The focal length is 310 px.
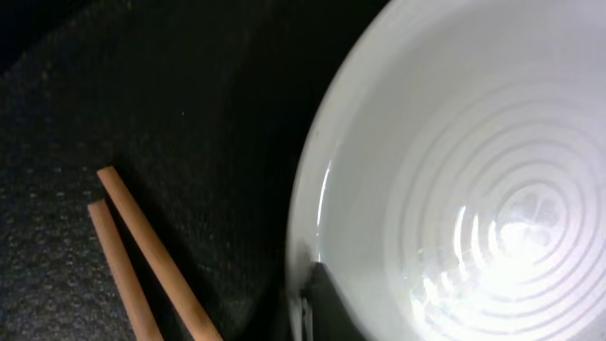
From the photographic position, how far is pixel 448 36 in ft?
0.316

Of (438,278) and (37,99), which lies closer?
(37,99)

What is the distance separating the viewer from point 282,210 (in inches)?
3.80

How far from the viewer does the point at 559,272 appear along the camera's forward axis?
118 millimetres

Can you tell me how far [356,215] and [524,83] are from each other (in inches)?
2.89

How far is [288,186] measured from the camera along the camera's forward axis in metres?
0.096

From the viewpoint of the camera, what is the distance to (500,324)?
0.118 m

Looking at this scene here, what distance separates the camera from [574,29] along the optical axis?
102 mm

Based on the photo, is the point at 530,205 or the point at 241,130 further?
the point at 530,205

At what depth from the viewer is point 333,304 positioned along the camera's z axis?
0.067 m

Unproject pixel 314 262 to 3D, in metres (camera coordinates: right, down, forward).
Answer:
(0.003, 0.028, 0.094)

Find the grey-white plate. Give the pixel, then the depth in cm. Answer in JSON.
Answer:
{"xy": [454, 170], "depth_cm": 10.6}

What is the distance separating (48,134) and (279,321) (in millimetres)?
76

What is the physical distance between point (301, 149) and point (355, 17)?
1.67 inches

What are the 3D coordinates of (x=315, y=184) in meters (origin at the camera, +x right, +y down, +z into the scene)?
(0.004, 0.004, 0.097)

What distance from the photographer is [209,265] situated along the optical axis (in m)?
0.095

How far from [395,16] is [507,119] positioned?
0.176ft
